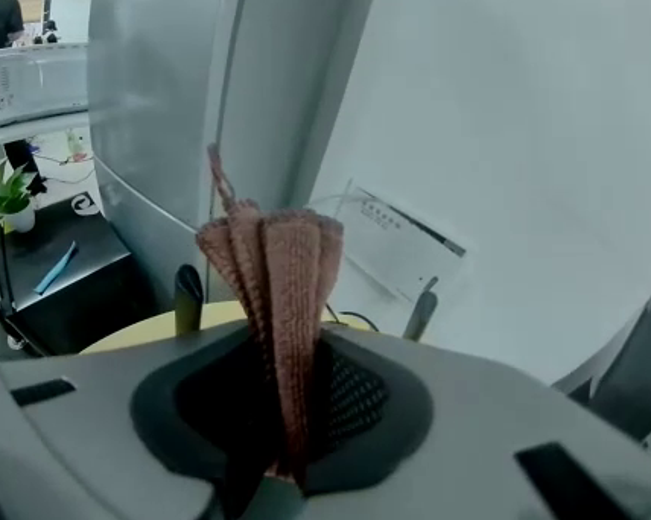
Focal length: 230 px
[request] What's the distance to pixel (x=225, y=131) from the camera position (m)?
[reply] 0.330 m
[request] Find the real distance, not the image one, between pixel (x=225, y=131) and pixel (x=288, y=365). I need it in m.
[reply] 0.388 m
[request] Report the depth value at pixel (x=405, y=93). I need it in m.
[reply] 0.379 m
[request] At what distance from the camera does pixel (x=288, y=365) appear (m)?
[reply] 0.095 m
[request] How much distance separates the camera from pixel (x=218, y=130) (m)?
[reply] 0.308 m
